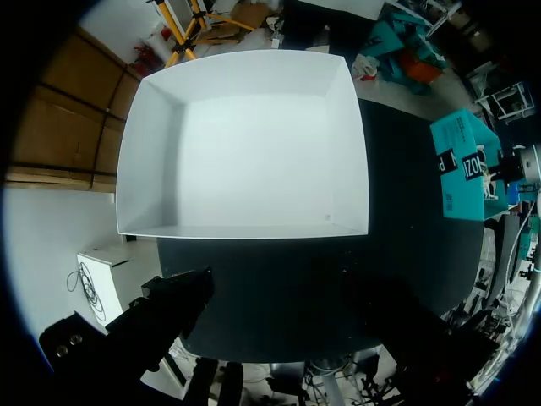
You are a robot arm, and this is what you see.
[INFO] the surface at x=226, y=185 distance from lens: 13.4 inches
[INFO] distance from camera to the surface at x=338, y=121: 11.1 inches
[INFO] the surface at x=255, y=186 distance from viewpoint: 13.4 inches
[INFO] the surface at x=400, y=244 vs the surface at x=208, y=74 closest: the surface at x=208, y=74
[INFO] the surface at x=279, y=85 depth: 12.2 inches
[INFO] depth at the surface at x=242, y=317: 13.6 inches
